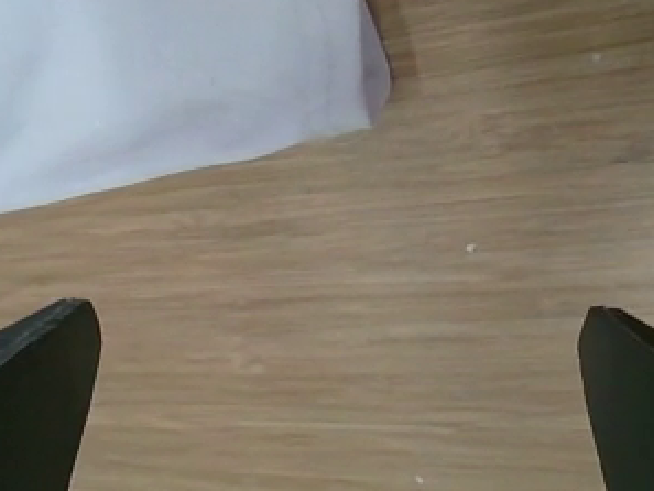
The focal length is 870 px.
how far is pixel (7, 58) from pixel (633, 135) in real life
Tell me briefly.
=> Taking depth into account, pixel (633, 135) and pixel (7, 58) are 187 mm apart.
How far is pixel (353, 258) from where the picture was taken? Tell me briefly.
=> From where the picture was taken, pixel (353, 258) is about 247 mm away.
I want to know how far pixel (353, 258) is from pixel (595, 300). Tell me briefly.
=> Pixel (353, 258) and pixel (595, 300) sit about 68 mm from each other.
